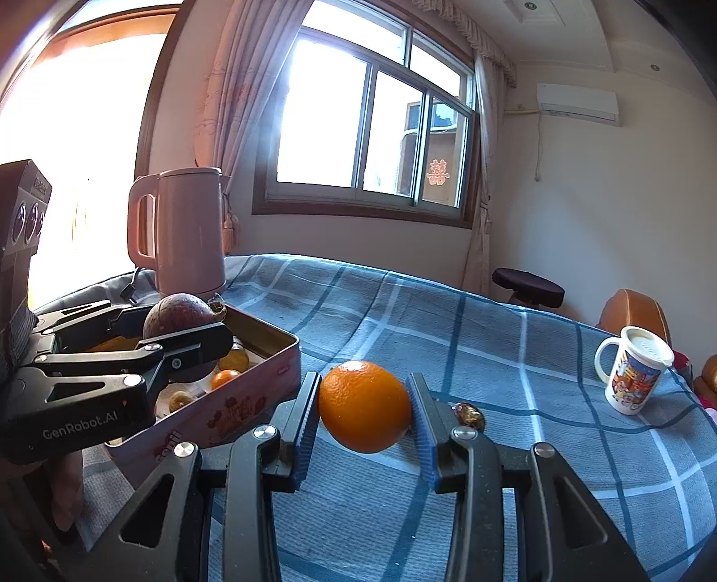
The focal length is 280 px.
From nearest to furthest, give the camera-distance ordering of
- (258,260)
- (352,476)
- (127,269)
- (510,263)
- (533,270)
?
(352,476) → (258,260) → (127,269) → (533,270) → (510,263)

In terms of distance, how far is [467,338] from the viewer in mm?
364

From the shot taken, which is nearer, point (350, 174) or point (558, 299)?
point (350, 174)

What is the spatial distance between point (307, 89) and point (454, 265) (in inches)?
69.35

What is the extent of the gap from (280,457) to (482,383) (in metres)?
0.279

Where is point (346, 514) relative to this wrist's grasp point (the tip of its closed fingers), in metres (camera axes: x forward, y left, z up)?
(0.011, 0.011, -0.096)

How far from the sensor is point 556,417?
9.13 inches

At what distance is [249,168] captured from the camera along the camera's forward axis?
1013 millimetres

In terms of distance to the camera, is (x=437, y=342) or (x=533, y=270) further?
(x=533, y=270)

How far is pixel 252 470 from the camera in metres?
0.059

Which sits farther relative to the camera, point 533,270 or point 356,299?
point 533,270

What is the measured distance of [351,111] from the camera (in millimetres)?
1279

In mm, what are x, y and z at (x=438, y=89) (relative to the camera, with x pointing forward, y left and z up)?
(1492, -567, 1611)

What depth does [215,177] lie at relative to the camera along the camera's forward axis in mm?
377

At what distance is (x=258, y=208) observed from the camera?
3.669ft

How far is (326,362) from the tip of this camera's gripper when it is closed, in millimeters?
183

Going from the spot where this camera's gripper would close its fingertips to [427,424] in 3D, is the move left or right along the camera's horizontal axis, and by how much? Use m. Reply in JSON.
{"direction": "right", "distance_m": 0.020}

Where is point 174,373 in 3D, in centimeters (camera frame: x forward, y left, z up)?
(10.3, 8.6, -3.0)

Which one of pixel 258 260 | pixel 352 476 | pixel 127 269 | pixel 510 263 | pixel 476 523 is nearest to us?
pixel 476 523

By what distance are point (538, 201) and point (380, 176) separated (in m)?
1.475

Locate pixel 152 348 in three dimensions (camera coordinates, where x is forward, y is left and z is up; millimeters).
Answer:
(90, 88, -17)

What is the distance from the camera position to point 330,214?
136.5 cm

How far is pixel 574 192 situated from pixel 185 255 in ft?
8.453

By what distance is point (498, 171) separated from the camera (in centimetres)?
214.3

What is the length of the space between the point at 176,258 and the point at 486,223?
2342mm

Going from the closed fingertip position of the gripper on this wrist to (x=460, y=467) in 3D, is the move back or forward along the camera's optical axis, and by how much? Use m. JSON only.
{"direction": "back", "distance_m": 0.064}

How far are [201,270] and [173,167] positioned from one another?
801 millimetres
